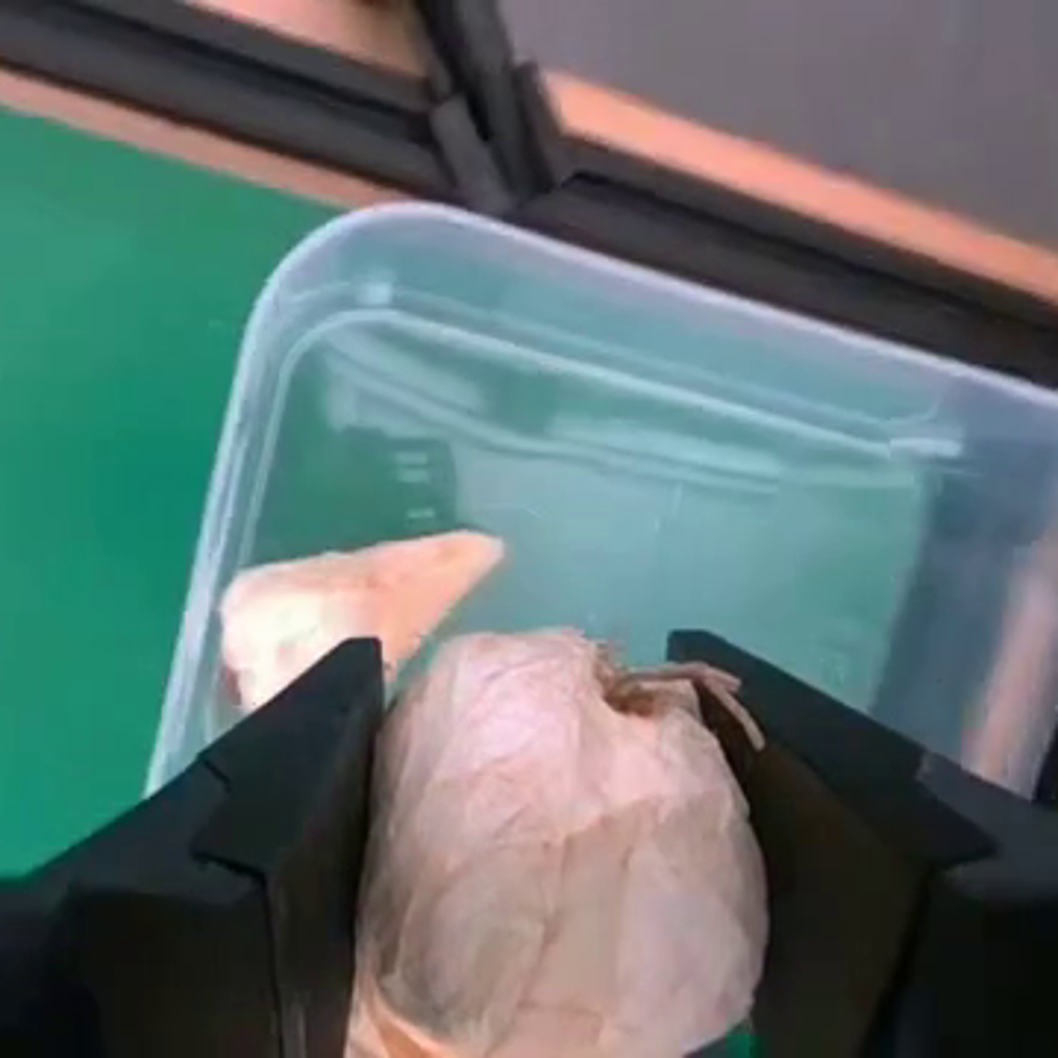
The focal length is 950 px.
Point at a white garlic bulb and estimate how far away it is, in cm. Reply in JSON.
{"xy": [553, 853], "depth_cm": 7.7}
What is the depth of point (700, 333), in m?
0.200
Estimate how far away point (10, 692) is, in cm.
22.2
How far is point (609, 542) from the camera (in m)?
0.244
